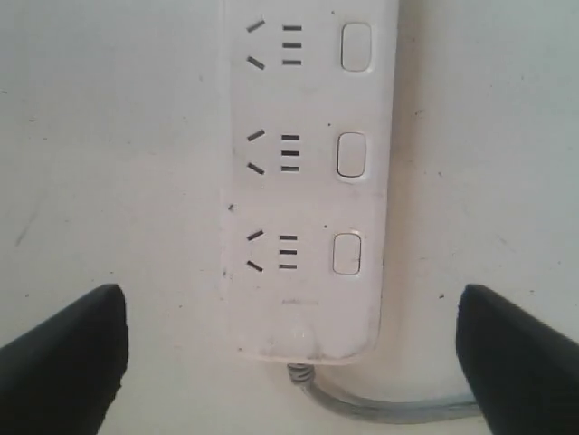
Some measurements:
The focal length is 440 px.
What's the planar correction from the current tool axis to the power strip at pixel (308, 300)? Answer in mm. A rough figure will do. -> right 7, down 34
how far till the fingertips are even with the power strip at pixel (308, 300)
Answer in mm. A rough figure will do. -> 59
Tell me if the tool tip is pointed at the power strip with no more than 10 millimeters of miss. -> No.
